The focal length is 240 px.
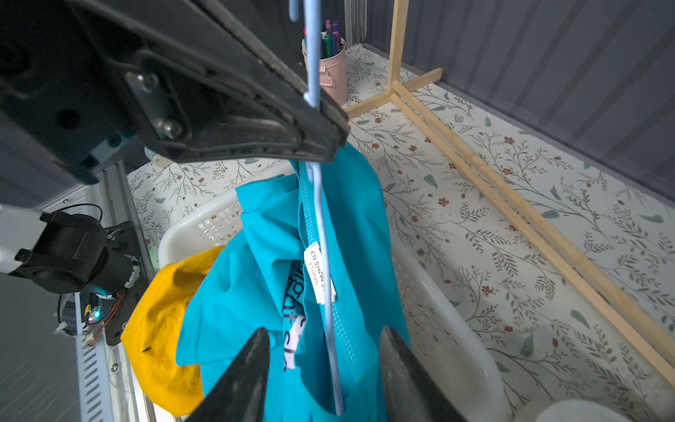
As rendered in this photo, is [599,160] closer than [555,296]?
No

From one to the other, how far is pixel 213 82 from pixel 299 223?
0.138m

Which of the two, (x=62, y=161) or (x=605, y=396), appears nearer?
(x=62, y=161)

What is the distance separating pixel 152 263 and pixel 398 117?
0.558 m

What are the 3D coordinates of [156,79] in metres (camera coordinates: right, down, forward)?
(-0.059, -0.041, 0.082)

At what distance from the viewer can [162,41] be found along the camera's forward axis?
6.5 cm

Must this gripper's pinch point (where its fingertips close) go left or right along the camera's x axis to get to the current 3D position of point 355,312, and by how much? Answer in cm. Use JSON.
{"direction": "right", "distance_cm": 1.8}

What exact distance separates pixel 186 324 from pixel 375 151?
409mm

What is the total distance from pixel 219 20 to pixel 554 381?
43.7 cm

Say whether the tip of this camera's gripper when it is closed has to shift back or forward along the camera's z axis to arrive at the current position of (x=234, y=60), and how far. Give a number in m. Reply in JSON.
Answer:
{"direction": "back", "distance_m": 0.025}

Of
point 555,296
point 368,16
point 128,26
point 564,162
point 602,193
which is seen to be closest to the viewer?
point 128,26

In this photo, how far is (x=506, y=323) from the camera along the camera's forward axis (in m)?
0.311

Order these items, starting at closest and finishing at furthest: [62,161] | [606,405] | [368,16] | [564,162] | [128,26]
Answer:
[128,26], [62,161], [606,405], [564,162], [368,16]

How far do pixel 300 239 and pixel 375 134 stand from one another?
376 mm

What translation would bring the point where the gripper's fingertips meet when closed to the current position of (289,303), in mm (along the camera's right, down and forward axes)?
(-29, 17, 83)

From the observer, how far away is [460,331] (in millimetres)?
224

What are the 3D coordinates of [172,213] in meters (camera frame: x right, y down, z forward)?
(-0.306, 0.013, 0.469)

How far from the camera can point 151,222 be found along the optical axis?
465mm

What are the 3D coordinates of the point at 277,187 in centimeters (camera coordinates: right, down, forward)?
(-4.4, -1.6, 21.0)

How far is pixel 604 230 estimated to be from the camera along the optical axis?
1.158 ft

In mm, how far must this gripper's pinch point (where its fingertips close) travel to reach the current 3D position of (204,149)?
91

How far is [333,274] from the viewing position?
16.6 centimetres

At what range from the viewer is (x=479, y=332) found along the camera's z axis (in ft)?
1.014

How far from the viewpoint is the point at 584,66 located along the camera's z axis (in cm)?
38.2

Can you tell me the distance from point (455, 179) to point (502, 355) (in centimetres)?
25.8

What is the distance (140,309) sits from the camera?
0.835ft
